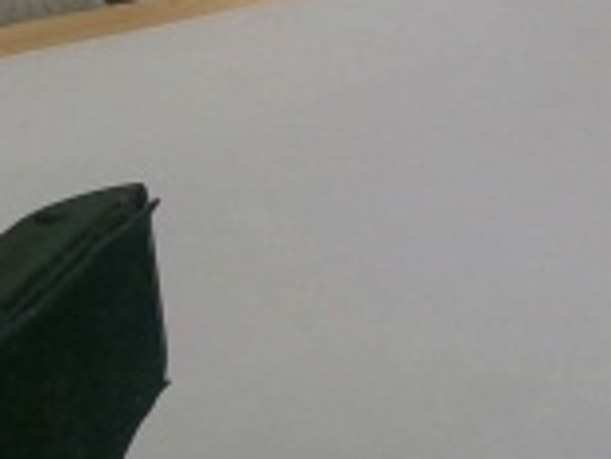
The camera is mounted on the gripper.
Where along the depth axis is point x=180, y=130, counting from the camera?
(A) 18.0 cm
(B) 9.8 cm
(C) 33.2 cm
C

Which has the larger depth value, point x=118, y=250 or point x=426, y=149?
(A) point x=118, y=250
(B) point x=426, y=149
B

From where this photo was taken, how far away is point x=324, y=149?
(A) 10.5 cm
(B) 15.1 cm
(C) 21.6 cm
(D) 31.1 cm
D

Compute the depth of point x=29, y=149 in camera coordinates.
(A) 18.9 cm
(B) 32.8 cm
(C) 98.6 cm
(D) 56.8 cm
B

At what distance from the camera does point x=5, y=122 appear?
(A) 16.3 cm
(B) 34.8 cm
B

